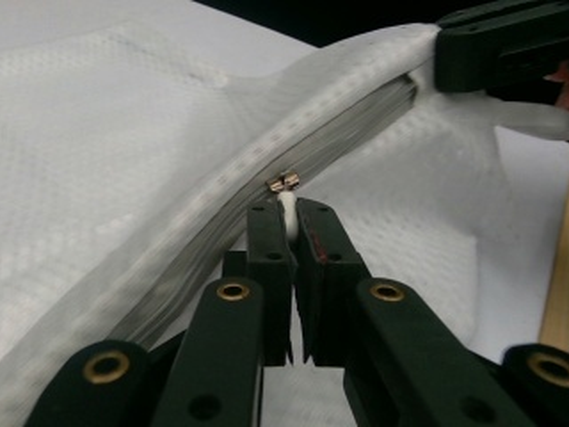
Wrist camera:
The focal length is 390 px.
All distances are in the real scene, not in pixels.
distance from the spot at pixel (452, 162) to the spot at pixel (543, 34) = 53 millimeters
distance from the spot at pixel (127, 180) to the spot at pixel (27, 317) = 84 millimeters
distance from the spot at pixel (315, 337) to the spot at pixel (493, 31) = 123 millimeters
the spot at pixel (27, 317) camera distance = 137 millimeters
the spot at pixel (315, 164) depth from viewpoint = 136 millimeters
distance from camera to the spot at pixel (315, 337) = 76 millimeters
